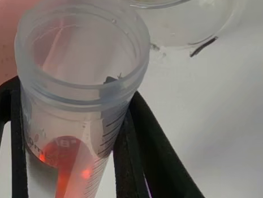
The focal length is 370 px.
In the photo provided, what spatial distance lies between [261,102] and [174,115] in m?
0.055

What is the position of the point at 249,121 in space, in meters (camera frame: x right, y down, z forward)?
(0.076, 0.015, 0.273)

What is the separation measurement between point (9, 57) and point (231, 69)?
0.175m

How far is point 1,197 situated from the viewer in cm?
30.8

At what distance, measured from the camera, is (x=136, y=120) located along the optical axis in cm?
10.9

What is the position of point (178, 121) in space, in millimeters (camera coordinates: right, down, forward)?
(32, 16, 283)

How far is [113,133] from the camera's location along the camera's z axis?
0.109 m

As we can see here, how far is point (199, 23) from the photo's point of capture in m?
0.284

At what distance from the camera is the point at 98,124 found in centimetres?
10.1

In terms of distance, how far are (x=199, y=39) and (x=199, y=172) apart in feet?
0.309

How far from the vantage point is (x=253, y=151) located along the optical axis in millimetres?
271

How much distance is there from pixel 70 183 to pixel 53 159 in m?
0.015

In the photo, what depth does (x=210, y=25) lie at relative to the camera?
0.928 ft

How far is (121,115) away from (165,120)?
18.2cm

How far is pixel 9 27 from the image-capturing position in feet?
1.010

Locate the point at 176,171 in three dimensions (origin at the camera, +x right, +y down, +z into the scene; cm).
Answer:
(1.0, 1.7, 9.0)

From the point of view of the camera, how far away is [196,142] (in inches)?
10.97
